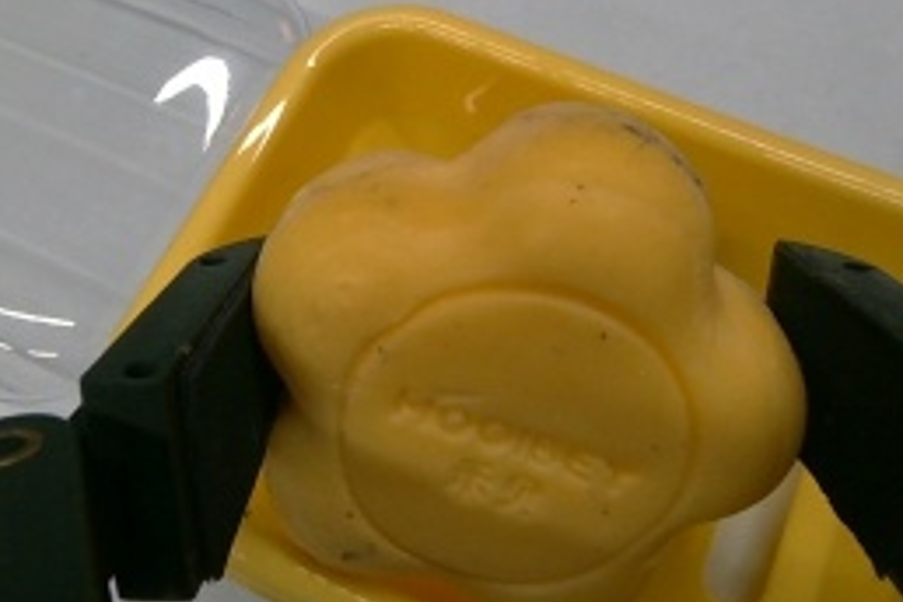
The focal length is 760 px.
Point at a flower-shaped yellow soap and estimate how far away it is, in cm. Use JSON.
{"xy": [537, 369], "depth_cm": 7.1}
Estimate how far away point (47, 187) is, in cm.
16.0
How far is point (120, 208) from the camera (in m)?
0.16
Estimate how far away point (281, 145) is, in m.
0.12
